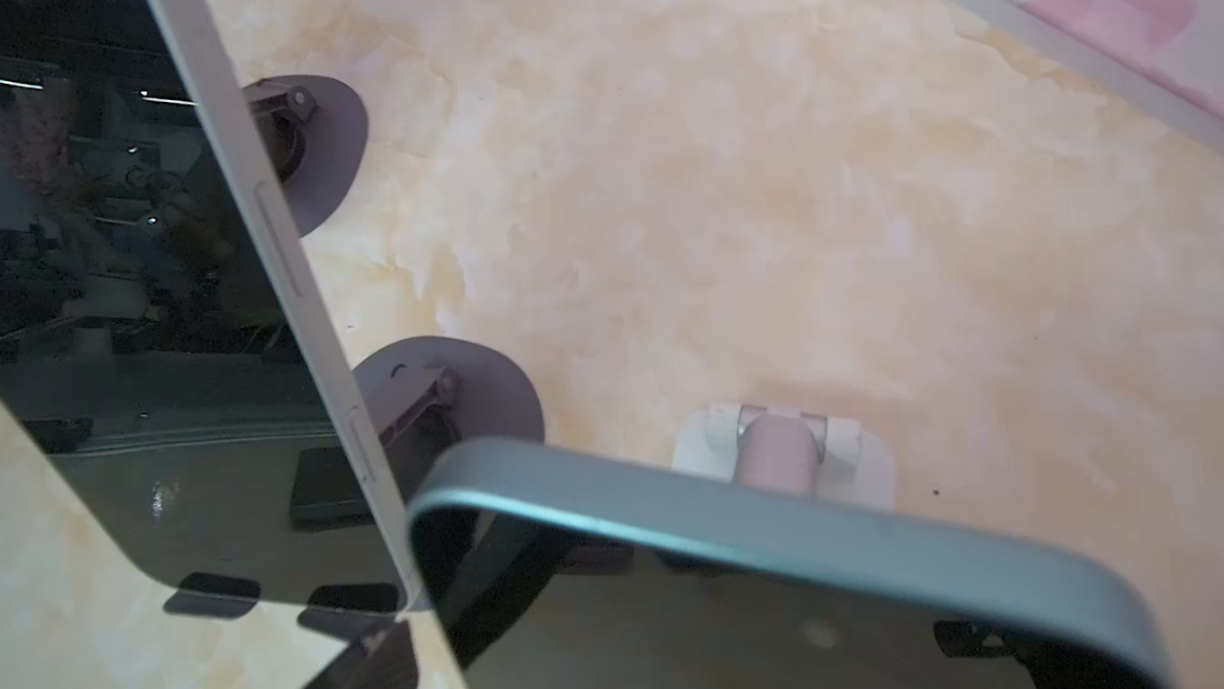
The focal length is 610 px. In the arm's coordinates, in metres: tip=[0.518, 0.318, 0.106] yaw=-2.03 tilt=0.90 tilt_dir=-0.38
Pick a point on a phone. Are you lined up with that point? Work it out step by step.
Phone: pixel (40, 136)
Spot straight below the gripper: (707, 631)
Error right in the picture ≈ -0.083 m
Error up in the picture ≈ 0.059 m
Picture right, in the arm's axes = (cos(yaw), sin(yaw)) = (cos(-2.03), sin(-2.03)) = (-0.443, -0.896)
Picture up, in the arm's axes = (-sin(yaw), cos(yaw)) = (0.896, -0.443)
Move = error right × picture right + error up × picture up = -0.083 × (-0.443, -0.896) + 0.059 × (0.896, -0.443) = (0.090, 0.048) m
New position = tip + move = (0.518, 0.318) + (0.090, 0.048) = (0.608, 0.366) m
Length of the move = √(0.090² + 0.048²) = 0.102 m
Lined up (within 0.02 m)? 0.102 ≥ 0.02, so no
